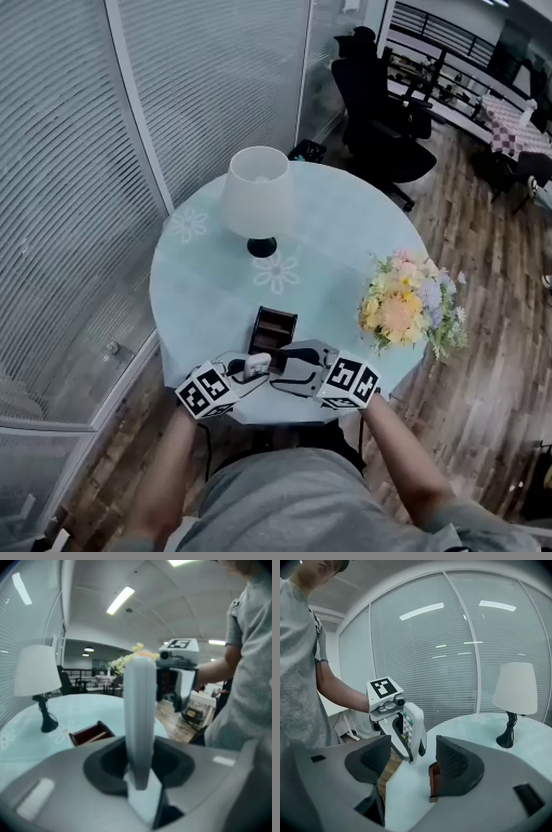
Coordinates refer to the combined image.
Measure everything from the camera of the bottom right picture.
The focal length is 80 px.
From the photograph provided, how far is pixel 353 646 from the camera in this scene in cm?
97.4

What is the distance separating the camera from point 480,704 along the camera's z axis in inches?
24.22

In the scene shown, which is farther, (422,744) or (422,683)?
(422,683)

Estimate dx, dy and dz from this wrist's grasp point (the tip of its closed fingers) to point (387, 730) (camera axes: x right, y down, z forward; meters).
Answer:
(-0.042, 0.017, 0.041)

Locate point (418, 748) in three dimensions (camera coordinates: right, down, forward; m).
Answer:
(0.006, 0.091, 0.126)

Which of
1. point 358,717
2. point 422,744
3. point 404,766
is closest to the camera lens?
point 422,744

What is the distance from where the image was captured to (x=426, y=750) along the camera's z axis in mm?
347

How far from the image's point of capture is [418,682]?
2.555 feet

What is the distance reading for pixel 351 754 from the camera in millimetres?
40

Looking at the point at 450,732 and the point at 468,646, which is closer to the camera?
the point at 450,732

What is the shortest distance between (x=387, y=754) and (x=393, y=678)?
0.85 meters

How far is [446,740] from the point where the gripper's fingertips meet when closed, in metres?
0.06

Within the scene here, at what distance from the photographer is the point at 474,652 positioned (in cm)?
54.5

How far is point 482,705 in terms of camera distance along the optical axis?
1.998ft

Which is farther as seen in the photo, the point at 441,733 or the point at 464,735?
the point at 441,733

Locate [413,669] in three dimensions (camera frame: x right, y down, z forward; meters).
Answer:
(-0.028, -0.265, 0.768)

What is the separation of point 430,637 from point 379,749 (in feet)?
2.75

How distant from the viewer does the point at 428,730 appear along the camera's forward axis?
86.8cm

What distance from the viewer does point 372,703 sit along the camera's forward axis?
0.15 metres

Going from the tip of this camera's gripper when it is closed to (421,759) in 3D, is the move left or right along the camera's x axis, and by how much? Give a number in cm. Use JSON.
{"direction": "right", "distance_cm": 3.8}

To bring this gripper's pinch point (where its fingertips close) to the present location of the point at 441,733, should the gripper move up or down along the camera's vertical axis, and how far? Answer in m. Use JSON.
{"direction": "down", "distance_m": 0.175}

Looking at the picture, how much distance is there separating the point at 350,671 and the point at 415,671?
121.4cm

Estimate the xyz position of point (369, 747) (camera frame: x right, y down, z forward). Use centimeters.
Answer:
(-4.1, 4.7, 5.8)

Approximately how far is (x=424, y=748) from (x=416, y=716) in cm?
8.2

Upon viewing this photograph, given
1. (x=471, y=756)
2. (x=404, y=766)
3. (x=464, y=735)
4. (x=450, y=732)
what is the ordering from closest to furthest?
(x=471, y=756), (x=404, y=766), (x=464, y=735), (x=450, y=732)

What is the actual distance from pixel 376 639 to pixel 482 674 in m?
1.21

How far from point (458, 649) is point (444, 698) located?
0.46 metres
